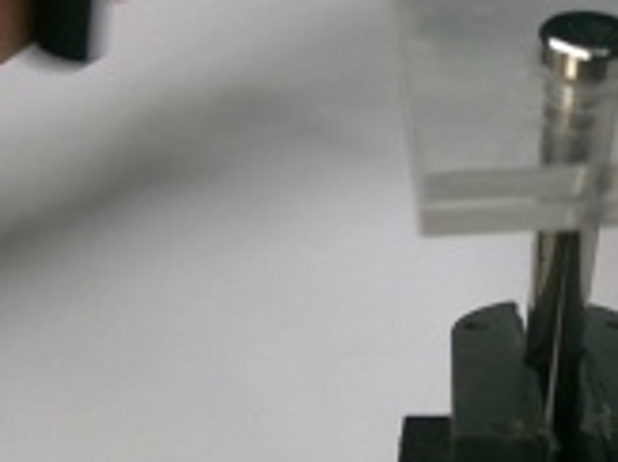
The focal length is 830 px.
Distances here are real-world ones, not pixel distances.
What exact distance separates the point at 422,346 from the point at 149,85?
0.795 feet

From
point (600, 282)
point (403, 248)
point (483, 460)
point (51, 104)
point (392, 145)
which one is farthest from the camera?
point (51, 104)

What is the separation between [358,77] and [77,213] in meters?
0.117

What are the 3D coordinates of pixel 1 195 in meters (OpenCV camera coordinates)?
(-0.123, -0.013, 0.370)

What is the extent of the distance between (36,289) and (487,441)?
0.252 meters

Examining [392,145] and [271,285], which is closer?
[271,285]

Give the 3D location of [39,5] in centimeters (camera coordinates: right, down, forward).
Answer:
(-8.5, -7.2, 29.9)

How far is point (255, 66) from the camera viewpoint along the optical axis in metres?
0.372

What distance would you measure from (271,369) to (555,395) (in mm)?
143

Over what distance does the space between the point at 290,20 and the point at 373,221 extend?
17.8 centimetres

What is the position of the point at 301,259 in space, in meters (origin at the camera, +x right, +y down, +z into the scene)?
(-0.001, 0.009, 0.249)

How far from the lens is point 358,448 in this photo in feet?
0.603

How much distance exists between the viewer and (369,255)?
237 mm

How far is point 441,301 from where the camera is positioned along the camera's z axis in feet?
0.688

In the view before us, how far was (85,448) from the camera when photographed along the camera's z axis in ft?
0.737

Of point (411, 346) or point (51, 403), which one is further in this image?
point (51, 403)

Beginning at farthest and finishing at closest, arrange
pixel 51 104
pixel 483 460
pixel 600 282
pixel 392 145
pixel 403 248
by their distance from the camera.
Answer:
pixel 51 104
pixel 392 145
pixel 403 248
pixel 600 282
pixel 483 460

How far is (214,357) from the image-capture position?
0.759 feet

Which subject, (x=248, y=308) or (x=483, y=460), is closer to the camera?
(x=483, y=460)

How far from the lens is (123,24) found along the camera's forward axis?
1.579ft

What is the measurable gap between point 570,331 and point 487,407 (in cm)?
1.2

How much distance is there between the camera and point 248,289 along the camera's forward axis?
0.815 feet

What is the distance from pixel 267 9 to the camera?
419 millimetres
